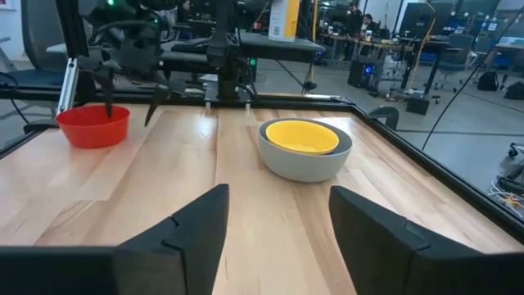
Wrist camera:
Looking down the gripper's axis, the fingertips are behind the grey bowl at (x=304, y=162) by 0.27 metres.
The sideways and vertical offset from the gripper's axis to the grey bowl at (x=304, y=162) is 0.06 metres right and 0.10 metres down.
